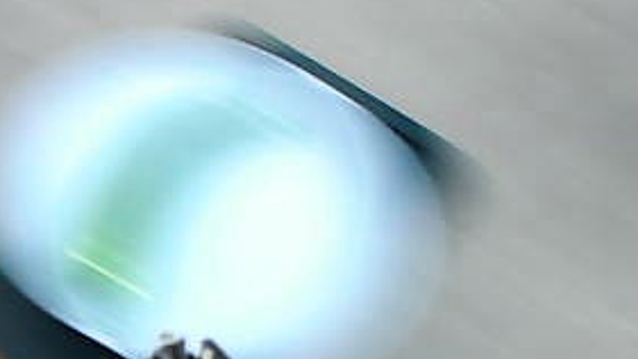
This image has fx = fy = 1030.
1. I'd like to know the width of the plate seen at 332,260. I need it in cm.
About 26.5cm.
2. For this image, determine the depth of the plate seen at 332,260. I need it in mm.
The plate seen at 332,260 sits about 527mm away.
